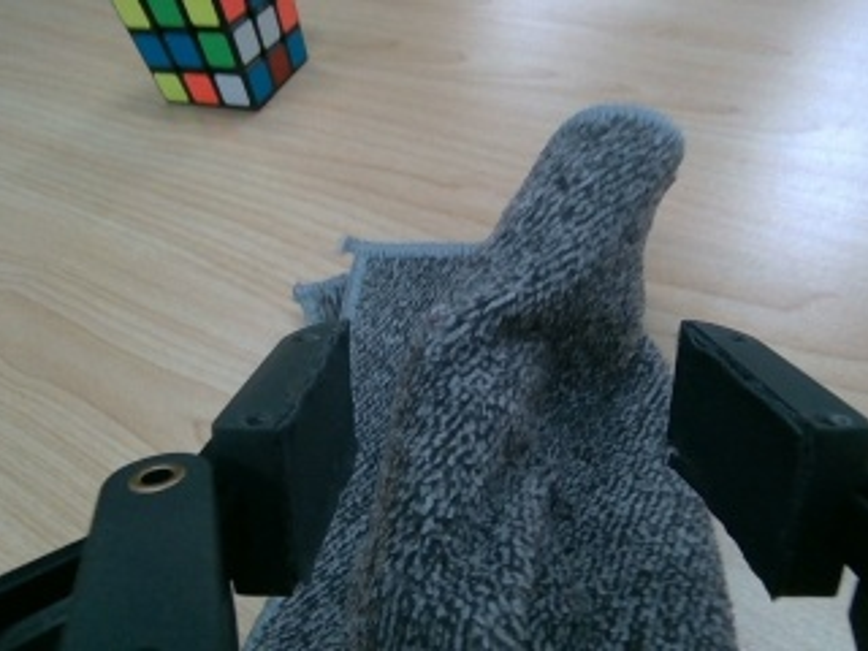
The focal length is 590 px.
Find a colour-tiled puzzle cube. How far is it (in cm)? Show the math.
Pixel: (221, 47)
Edge pixels: (142, 54), (305, 54)
Apparent size = 305 - 142 = 163 px
True size: about 7.5 cm
Depth = focal length * true size / apparent size = 590 * 7.5 / 163 = 27.1 cm
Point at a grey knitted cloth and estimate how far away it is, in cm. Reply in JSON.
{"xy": [519, 538], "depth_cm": 11.0}
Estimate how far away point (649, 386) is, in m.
0.14
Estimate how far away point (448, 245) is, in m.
0.20
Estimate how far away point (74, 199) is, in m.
0.25
